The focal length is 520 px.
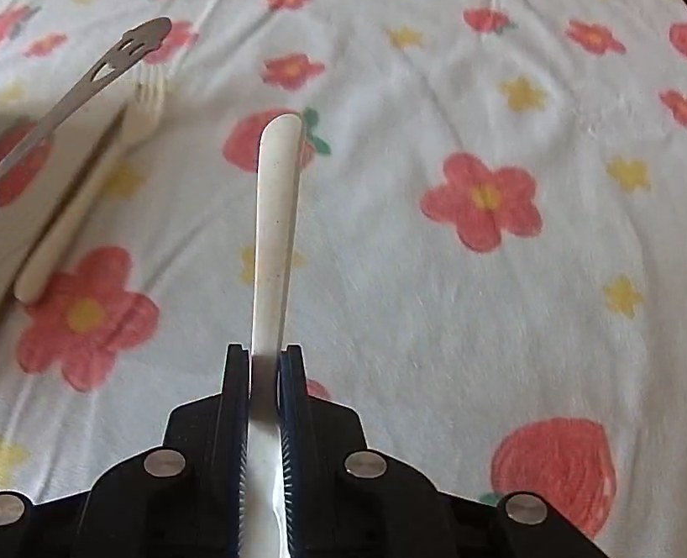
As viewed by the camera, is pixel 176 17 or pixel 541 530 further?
pixel 176 17

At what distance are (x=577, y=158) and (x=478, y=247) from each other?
0.269ft

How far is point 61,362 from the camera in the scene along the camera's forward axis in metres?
0.19

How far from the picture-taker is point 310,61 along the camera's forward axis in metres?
0.29

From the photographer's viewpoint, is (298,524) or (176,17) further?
(176,17)

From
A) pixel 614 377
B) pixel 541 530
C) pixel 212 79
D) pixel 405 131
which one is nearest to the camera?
pixel 541 530

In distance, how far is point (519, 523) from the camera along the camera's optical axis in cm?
7.1

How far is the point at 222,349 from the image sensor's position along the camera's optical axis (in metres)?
0.19

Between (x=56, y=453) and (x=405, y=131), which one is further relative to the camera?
(x=405, y=131)

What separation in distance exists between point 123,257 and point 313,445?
0.16 meters

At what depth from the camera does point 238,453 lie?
8.7cm

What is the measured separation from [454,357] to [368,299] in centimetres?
4.0

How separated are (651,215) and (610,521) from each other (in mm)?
142

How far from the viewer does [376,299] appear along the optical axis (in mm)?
201

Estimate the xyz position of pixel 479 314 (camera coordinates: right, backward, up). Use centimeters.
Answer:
(5.3, -19.6, -1.4)

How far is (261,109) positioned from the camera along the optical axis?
26.5cm

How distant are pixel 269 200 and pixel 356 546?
0.327 feet

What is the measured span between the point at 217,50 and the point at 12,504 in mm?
301

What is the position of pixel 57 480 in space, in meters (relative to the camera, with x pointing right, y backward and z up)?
(-0.102, -0.160, -0.078)

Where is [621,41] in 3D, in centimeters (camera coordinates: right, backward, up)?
(20.4, -30.0, 15.9)

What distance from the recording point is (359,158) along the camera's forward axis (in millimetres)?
242

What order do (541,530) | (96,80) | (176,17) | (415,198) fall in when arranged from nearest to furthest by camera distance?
(541,530), (96,80), (415,198), (176,17)

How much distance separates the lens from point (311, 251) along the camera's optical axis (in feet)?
0.70
